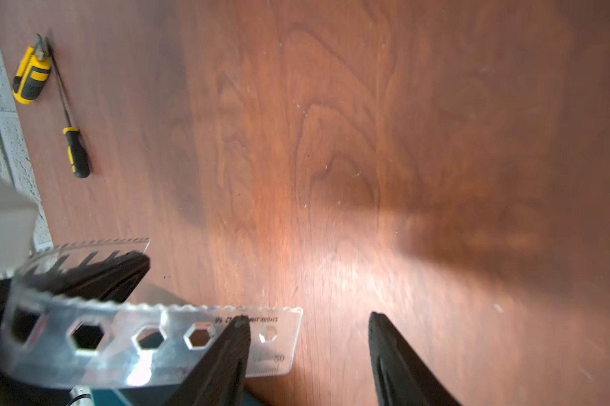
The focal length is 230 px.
the depth at the screwdriver at 78,158, in centimetres? 28.1 centimeters
From the hand camera, give the screwdriver at 78,158's vertical offset from the gripper centerline. In centimetres, please. 0.5 centimeters up
The gripper needs to line up with the screwdriver at 78,158; what side-to-side move does that take, in centimetres? 29.2 centimeters to the left
